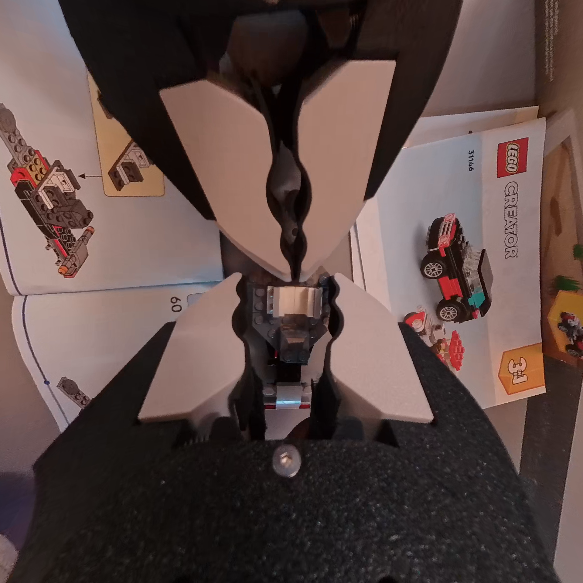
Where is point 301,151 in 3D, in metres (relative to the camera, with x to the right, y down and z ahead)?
(0.003, -0.045, 0.079)

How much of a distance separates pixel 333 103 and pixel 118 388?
0.330 feet

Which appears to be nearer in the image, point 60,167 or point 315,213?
point 315,213

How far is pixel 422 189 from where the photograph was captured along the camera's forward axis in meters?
0.156

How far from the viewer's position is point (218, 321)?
92 millimetres

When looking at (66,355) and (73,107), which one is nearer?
(73,107)

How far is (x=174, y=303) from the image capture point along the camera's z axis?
0.156 m

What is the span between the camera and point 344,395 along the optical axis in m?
0.069

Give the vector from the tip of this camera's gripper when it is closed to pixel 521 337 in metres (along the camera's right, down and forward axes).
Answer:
(0.174, 0.042, 0.038)

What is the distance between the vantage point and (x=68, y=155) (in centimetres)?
13.6

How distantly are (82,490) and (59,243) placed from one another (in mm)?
151

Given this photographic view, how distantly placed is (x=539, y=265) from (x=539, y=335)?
0.054m

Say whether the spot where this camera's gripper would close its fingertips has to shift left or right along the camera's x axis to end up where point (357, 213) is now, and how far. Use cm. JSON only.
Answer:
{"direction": "right", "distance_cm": 2.9}

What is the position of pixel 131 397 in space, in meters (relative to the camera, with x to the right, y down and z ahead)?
(-0.043, 0.028, 0.066)

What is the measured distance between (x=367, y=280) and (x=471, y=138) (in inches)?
4.17

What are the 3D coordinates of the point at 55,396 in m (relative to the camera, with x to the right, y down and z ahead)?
(-0.156, 0.069, 0.161)

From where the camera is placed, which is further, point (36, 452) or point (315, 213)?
point (36, 452)

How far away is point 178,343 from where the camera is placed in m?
0.082

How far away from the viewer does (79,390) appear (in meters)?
0.162

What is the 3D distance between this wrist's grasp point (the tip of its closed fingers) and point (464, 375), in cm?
15.6

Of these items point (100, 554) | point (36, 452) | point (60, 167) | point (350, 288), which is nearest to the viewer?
point (100, 554)

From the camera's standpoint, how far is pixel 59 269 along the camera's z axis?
0.479 feet

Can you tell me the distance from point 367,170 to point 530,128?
0.150 meters

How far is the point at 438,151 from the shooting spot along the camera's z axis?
152 millimetres

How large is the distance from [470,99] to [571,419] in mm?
266

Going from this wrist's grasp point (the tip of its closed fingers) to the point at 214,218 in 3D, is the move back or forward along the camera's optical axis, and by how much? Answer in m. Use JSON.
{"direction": "back", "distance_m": 0.052}

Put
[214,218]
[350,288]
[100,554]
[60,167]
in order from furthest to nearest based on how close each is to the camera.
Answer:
[60,167]
[350,288]
[214,218]
[100,554]
